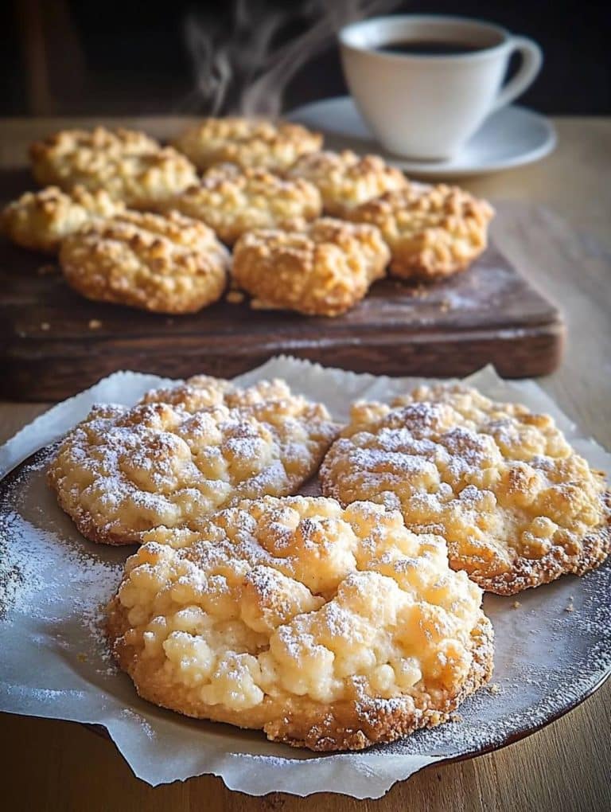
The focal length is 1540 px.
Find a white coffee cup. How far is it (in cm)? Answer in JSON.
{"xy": [432, 82], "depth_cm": 78.5}
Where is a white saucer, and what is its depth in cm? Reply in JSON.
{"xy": [474, 159], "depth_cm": 82.6}
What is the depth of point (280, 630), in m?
0.491
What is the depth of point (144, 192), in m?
0.726
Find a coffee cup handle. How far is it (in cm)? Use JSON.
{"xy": [523, 72], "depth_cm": 82.8}
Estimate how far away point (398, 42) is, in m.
0.839
